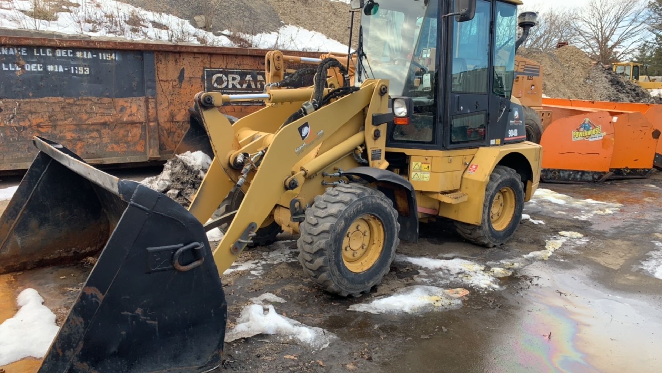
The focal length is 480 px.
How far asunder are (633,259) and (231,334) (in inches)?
178

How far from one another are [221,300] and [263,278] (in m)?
1.52

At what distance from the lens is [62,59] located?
726 cm

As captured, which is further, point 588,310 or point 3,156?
point 3,156

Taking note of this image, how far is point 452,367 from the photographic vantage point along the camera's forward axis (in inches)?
121

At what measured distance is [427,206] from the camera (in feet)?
16.4

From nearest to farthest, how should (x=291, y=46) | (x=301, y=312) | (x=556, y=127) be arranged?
(x=301, y=312), (x=556, y=127), (x=291, y=46)

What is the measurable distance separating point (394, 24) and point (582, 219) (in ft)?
13.9

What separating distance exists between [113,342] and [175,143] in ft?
19.9

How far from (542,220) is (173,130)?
6.01m

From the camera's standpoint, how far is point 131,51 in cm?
763

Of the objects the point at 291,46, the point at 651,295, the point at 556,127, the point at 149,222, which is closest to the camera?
the point at 149,222

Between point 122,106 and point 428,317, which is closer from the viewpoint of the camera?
point 428,317

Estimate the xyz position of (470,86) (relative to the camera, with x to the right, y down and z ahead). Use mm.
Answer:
(1431, -1023, 4887)

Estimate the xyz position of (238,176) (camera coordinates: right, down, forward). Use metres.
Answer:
(-0.79, -0.08, 4.08)

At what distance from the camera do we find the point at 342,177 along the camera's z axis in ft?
13.9

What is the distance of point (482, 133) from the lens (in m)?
5.15

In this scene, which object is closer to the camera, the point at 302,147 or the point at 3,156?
the point at 302,147

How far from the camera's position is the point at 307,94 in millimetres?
4285

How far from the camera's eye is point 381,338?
133 inches

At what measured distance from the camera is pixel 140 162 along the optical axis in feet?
26.0

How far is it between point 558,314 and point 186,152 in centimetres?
479

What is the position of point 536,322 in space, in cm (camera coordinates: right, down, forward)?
(162, 107, 373)
